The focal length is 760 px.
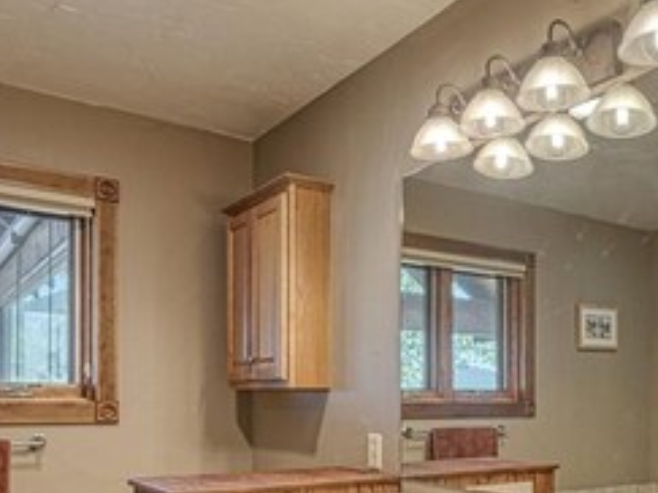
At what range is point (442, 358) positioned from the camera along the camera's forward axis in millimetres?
2193

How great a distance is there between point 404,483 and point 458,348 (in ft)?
1.59

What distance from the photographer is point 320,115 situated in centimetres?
301

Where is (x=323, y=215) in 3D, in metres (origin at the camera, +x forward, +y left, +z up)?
(2.82, 0.00, 0.10)

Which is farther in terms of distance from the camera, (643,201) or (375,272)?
(375,272)

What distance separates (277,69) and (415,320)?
3.41 ft

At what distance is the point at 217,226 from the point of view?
3.42 meters

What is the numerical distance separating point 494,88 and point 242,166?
1632mm

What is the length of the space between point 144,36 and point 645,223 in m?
1.69

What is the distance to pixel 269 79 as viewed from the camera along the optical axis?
9.52 feet

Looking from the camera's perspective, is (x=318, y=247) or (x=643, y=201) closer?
(x=643, y=201)

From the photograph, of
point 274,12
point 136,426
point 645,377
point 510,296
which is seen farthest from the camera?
point 136,426

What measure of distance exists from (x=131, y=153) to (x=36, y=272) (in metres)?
0.58

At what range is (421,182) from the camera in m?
2.36

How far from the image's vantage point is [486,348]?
2.06 m

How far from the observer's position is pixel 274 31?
2.56 metres

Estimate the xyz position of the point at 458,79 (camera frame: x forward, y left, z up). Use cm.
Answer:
(228, -39, 47)

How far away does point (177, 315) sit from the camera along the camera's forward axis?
129 inches

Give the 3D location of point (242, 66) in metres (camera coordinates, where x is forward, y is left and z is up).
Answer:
(2.81, 0.26, 0.58)

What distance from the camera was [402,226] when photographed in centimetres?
240

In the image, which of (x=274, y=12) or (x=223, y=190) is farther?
(x=223, y=190)

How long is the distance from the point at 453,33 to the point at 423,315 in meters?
0.82

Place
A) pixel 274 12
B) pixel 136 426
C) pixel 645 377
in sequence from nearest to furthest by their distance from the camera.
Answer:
pixel 645 377 < pixel 274 12 < pixel 136 426
